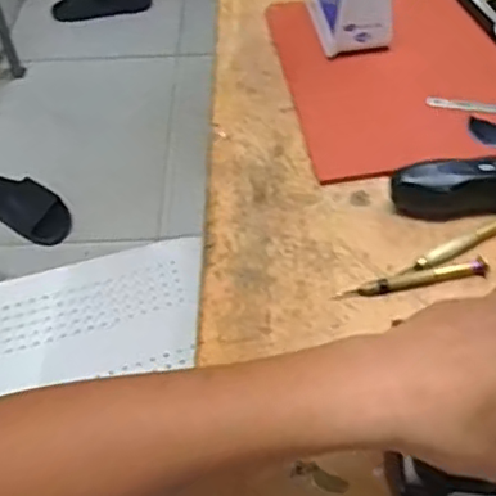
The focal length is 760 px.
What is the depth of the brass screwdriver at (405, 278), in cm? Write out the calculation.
Opposite edges: (339, 294), (488, 266)
True size across the line of sight ≈ 10.4 cm
Size in pixels = √((488 - 339)² + (294 - 266)²) = 152 px
Depth = focal length × true size / size in pixels = 760 × 10.4 / 152 = 52.0 cm
